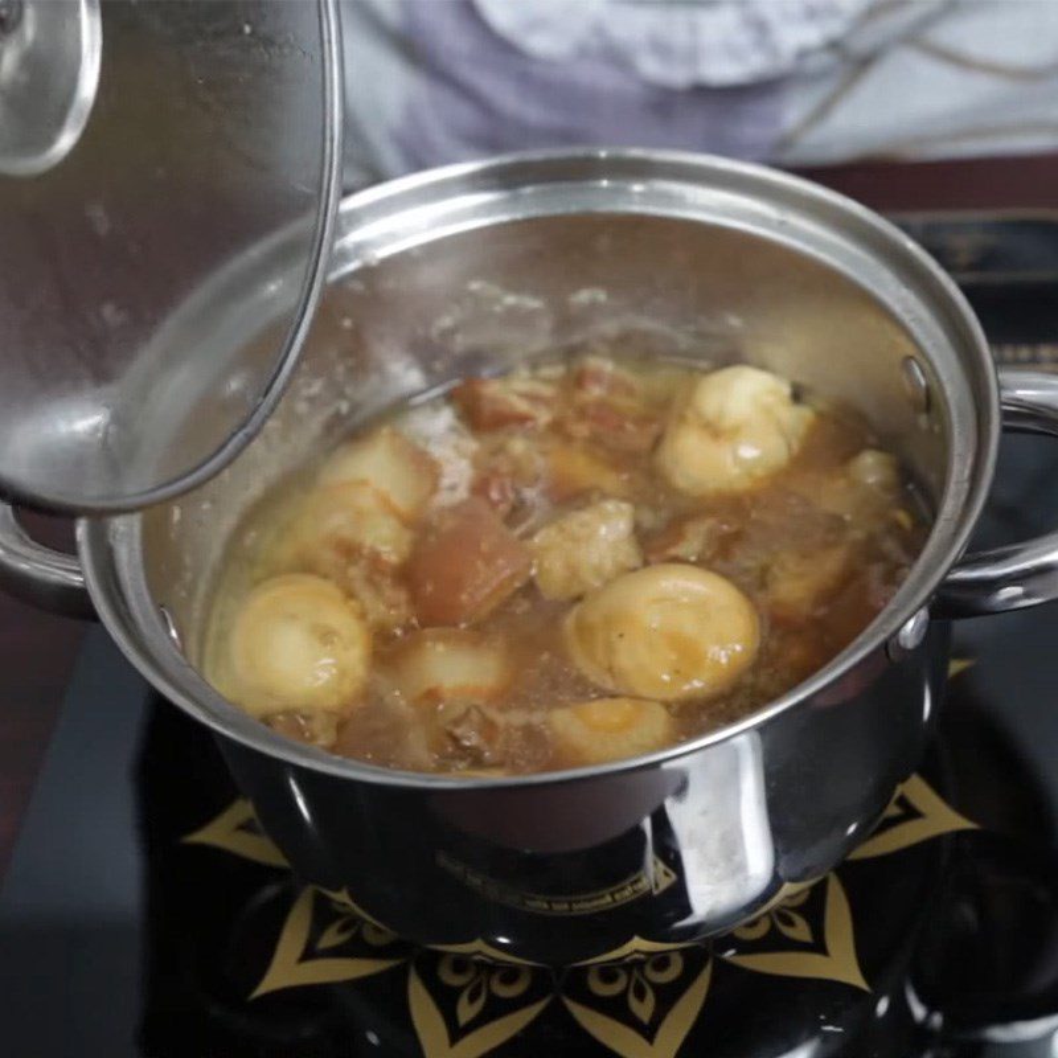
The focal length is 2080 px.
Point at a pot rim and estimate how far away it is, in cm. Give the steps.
Pixel: (910, 598)
Endpoints: (136, 664), (989, 353)
Size in pixels = √((989 − 136)² + (664 − 353)²) = 908 px
Actual size ≈ 24.0 cm
Distance = focal length × actual size / size in pixels = 2080 × 24.0 / 908 = 55.0 cm
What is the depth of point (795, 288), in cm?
69.0
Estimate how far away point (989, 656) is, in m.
0.66
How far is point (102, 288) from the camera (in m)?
0.57
